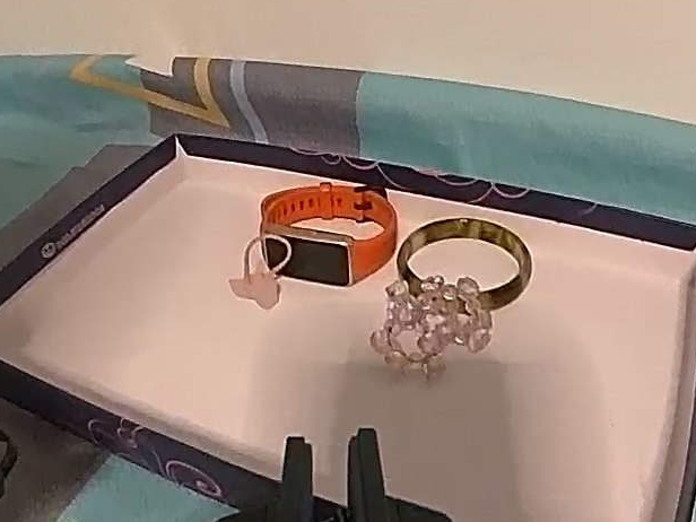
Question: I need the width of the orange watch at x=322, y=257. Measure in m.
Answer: 0.063

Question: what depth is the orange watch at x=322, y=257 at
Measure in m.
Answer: 0.311

